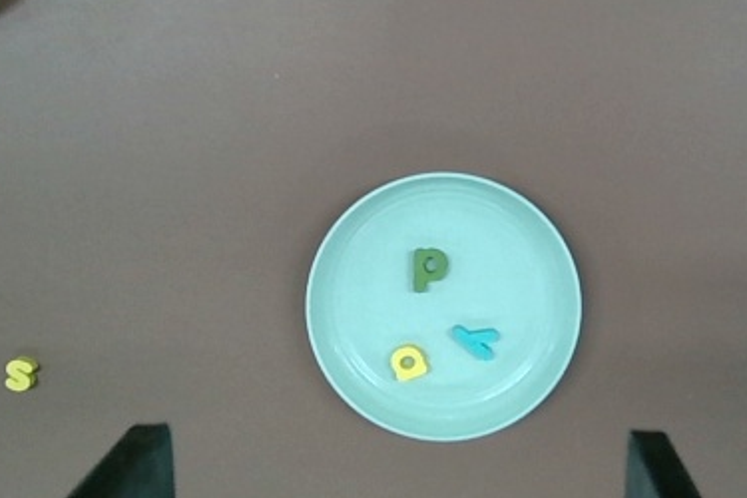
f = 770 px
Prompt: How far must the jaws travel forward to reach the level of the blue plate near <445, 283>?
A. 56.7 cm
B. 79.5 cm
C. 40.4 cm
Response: C. 40.4 cm

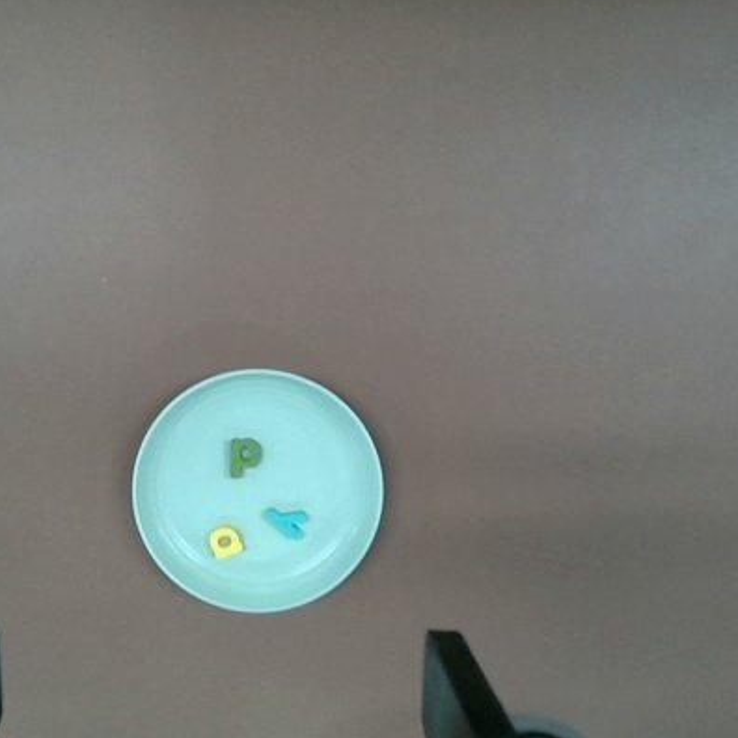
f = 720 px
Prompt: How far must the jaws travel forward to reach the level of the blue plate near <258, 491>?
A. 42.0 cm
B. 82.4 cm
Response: A. 42.0 cm

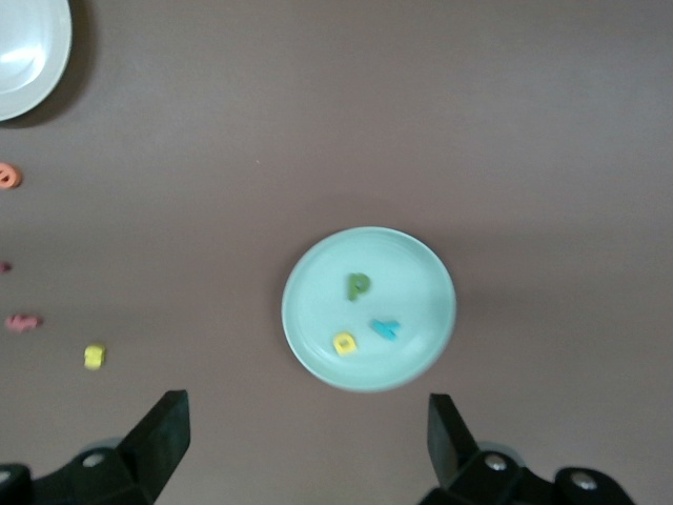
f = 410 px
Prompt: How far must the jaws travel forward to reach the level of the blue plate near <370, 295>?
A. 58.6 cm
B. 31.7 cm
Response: B. 31.7 cm

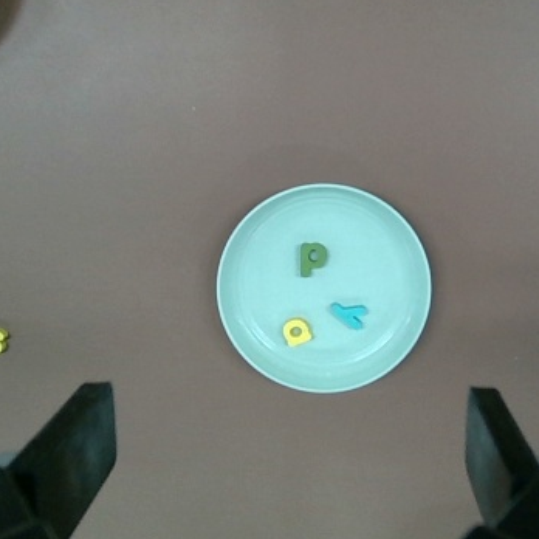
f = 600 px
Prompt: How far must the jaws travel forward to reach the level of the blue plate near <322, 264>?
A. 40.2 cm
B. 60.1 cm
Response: A. 40.2 cm

